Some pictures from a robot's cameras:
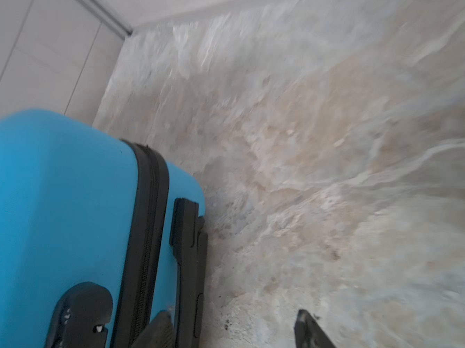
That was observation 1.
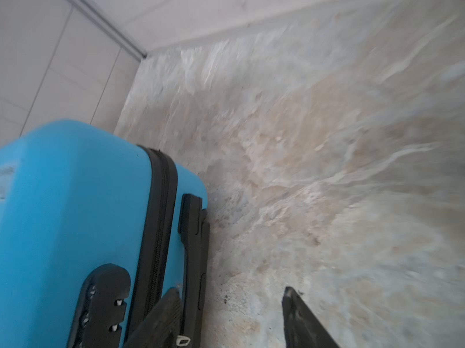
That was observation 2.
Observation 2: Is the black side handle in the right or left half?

left

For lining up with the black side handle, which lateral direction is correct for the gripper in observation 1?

left

